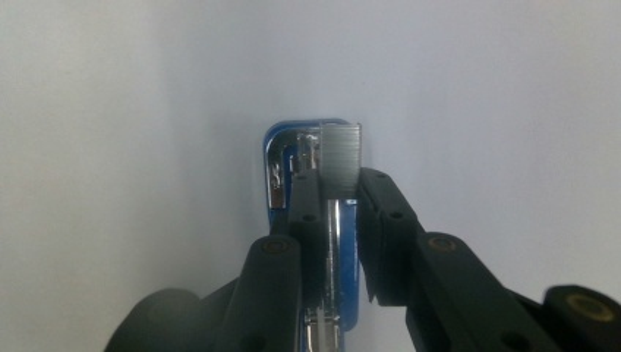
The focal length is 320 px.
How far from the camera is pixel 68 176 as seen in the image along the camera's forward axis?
19.5cm

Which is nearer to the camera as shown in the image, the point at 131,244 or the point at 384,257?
the point at 384,257

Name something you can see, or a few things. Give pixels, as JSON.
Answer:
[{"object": "blue stapler", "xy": [293, 172]}]

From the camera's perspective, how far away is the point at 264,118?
7.57 inches

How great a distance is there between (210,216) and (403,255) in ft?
0.497

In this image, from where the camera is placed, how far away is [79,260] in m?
0.203

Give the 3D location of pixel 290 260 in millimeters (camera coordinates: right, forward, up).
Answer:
(-4, 64, -17)

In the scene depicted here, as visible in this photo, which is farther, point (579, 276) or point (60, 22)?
point (579, 276)

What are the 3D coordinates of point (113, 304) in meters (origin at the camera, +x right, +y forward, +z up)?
(-0.129, 0.208, -0.084)

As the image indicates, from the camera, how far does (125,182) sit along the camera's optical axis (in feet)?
0.644

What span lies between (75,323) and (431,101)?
0.890 feet

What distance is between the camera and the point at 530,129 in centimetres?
19.6

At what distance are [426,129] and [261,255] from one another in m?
0.160

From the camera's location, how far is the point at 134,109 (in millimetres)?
190

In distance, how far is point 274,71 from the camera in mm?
189

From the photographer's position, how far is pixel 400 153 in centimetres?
19.7

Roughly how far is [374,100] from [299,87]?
46 mm

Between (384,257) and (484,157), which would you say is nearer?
(384,257)
